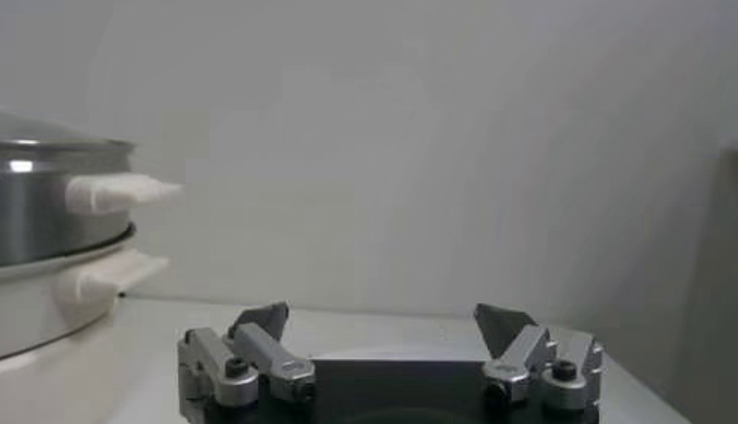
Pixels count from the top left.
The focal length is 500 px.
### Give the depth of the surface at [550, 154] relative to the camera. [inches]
26.6 inches

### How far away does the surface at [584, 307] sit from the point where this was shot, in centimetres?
71.4 centimetres

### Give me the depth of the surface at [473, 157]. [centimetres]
67.3 centimetres

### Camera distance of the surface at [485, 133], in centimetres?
66.8 centimetres

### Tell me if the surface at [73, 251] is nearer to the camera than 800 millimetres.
yes

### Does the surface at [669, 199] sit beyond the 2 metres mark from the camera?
no

